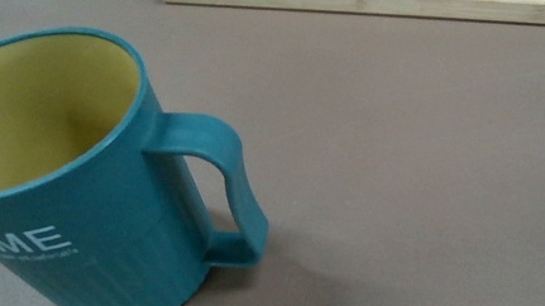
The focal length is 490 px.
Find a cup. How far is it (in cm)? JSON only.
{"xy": [63, 176], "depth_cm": 13.9}
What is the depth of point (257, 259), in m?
0.21
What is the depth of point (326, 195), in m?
0.25
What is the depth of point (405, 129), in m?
0.27
